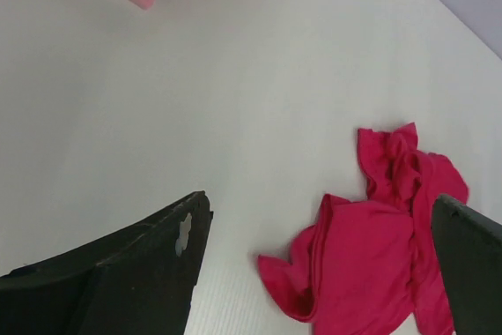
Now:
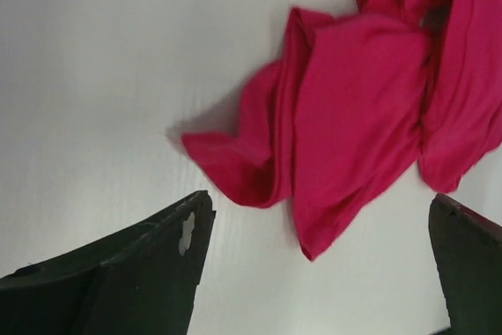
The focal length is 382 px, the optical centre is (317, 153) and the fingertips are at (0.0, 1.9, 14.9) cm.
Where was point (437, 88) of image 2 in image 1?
[420, 252]
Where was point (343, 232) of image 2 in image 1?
out of view
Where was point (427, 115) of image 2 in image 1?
[415, 270]
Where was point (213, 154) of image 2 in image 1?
[274, 272]
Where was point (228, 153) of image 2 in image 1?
[283, 274]
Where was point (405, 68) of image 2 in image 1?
[398, 237]
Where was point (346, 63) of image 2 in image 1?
[358, 230]
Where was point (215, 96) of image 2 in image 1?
[277, 240]
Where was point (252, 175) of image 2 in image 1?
[296, 297]
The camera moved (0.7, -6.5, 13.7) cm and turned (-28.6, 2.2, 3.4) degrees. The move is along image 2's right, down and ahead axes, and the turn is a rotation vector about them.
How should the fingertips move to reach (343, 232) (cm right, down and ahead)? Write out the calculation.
In image 1: out of view, so can't triangulate
Depth ≈ 31.1 cm
Right of the camera = (x - centre x) · depth / focal length = (343 - 317) · 31.1 / 382 = 2.1 cm
Down from the camera = (y - centre y) · depth / focal length = (232 - 153) · 31.1 / 382 = 6.4 cm
Offset = (right, down, depth) - fingertips = (2.1, 6.4, 31.1) - (0.0, 1.9, 14.9) = (2.1, 4.5, 16.2) cm
Is that point where the fingertips would close? no
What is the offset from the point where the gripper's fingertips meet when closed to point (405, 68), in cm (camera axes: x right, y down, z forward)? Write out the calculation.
In image 1: (398, 237)
Lens distortion: small
Without the rotation = (398, 237) rotated by (28.6, -2.2, -3.4) degrees = (383, 38)
Parallax in y = 38 - 68 = -30 px
Pixels from centre = 38 - 153 = -115 px
Depth = (focal length · move down - pixels from centre · move ahead) / parallax = (382 · (-6.5) - (-115) · 13.7) / (-30) = (-2483 - (-1575.5)) / (-30) = -907.5 / (-30) = 30.2 cm
Right of the camera = (x - centre x) · depth / focal length = (405 - 317) · 30.2 / 382 = 7.0 cm
Down from the camera = (y - centre y) · depth / focal length = (68 - 153) · 30.2 / 382 = -6.7 cm
Offset = (right, down, depth) - fingertips = (7.0, -6.7, 30.2) - (0.0, 1.9, 14.9) = (7.0, -8.6, 15.3) cm
Is that point where the fingertips would close? no
